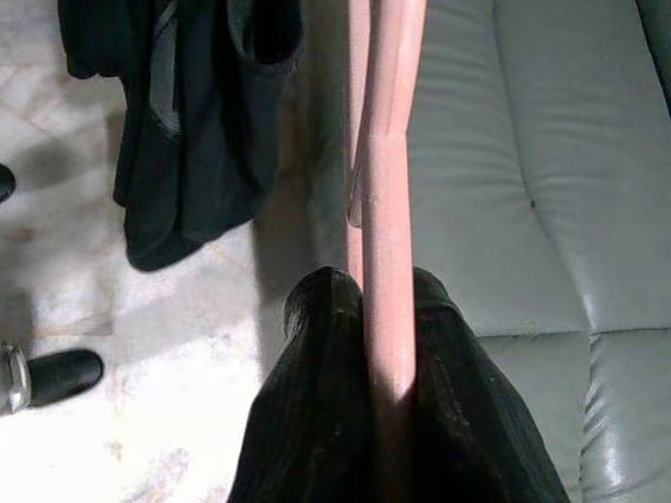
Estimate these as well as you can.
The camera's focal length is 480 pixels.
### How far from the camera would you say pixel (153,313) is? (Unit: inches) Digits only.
28.1

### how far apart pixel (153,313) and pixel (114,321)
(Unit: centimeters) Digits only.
5.5

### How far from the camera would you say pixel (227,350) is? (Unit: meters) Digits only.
0.734

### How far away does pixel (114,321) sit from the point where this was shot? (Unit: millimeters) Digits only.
694

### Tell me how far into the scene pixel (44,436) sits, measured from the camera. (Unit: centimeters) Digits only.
63.7

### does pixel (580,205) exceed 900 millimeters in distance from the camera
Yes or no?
no

